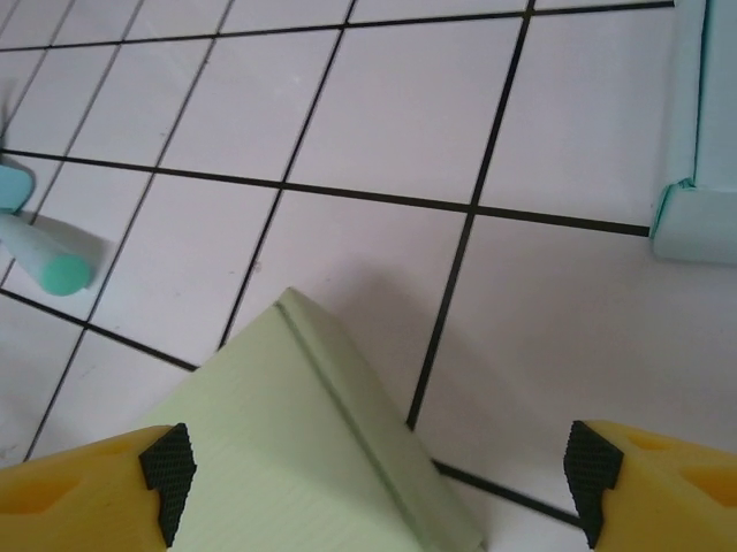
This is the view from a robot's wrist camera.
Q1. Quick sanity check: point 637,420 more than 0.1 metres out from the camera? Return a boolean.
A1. true

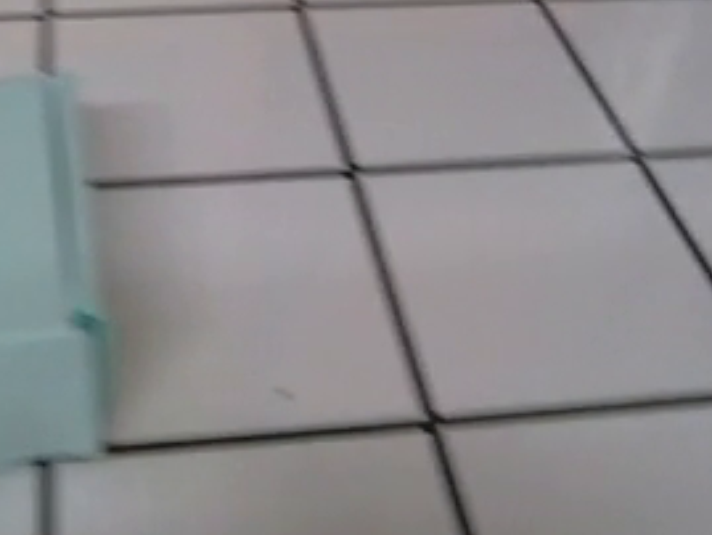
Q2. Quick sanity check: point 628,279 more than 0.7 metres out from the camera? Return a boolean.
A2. false

